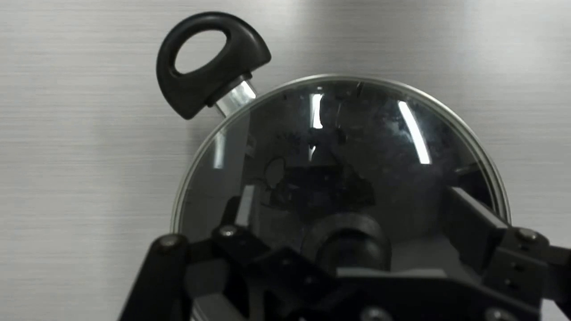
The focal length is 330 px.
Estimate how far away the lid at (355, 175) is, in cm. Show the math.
True size ~ 22.3 cm
Edges: (205, 141), (508, 210)
Size in pixels = sqrt((508 - 205)**2 + (210 - 141)**2) = 311 px
Distance = focal length * true size / size in pixels = 330 * 22.3 / 311 = 23.7 cm
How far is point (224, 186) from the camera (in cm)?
24.3
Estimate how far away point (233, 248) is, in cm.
10.6
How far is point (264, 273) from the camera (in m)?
0.09
